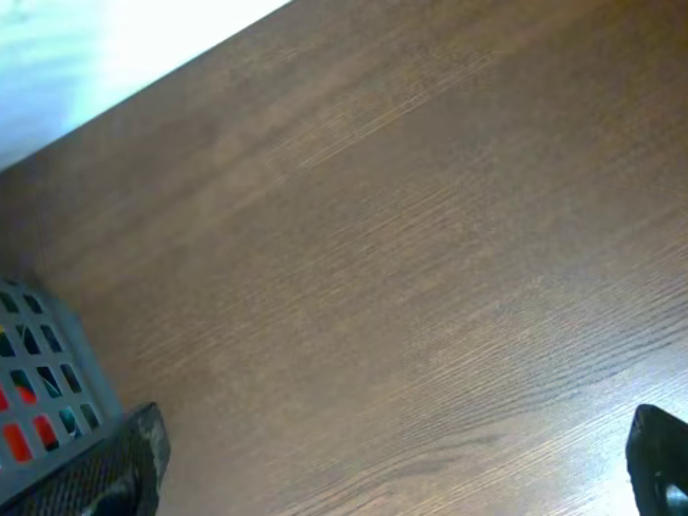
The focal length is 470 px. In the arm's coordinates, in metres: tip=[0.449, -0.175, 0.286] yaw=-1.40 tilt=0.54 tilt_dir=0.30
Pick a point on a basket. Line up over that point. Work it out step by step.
Basket: pixel (32, 409)
Where the gripper would land: (427, 335)
Gap right in the picture ≈ -0.275 m
Gap up in the picture ≈ -0.050 m
Picture right, in the arm's axes = (cos(yaw), sin(yaw)) = (cos(-1.40), sin(-1.40)) = (0.170, -0.985)
Picture up, in the arm's axes = (-sin(yaw), cos(yaw)) = (0.985, 0.170)
Move = gap right × picture right + gap up × picture up = -0.275 × (0.170, -0.985) + (-0.050) × (0.985, 0.170) = (-0.096, 0.262) m
Target = tip + move = (0.449, -0.175) + (-0.096, 0.262) = (0.353, 0.087) m
Distance to move = √((-0.096)² + 0.262²) = 0.279 m
Lined up to begin with (within 0.02 m)? 0.279 ≥ 0.02, so no
